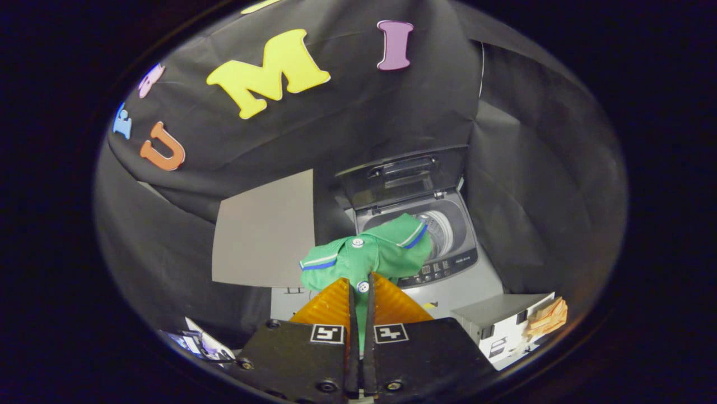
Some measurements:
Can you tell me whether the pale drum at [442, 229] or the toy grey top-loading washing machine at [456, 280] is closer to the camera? Looks like the pale drum.
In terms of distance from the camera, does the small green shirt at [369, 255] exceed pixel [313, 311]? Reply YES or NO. YES
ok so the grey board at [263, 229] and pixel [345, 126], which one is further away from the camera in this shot Pixel [345, 126] is farther.
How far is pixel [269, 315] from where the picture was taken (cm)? 103.6 cm or so.
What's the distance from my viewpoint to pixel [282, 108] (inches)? Estimated at 20.2 in.
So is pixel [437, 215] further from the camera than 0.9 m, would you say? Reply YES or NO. NO
